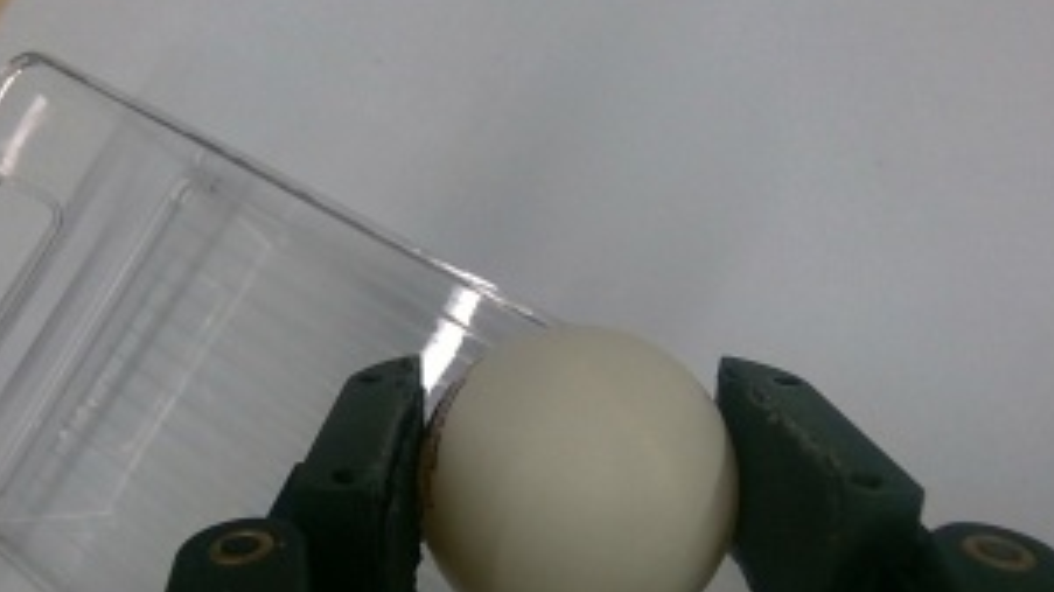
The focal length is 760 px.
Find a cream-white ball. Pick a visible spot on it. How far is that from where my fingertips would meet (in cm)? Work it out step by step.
Where the fingertips would meet: at (569, 422), depth ~ 11.4 cm
Cream-white ball: at (579, 485), depth ~ 8.3 cm
Forward = object depth - fingertip depth = 8.3 - 11.4 = -3.1 cm
Right of the fingertips ~ -0.1 cm
Down from the fingertips ~ 0.5 cm
Distance = sqrt(forward**2 + right**2 + down**2) = sqrt((-3.1)**2 + (-0.1)**2 + 0.5**2) = 3.1 cm
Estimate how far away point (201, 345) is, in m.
0.27
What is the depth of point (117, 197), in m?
0.29
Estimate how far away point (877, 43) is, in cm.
23.7
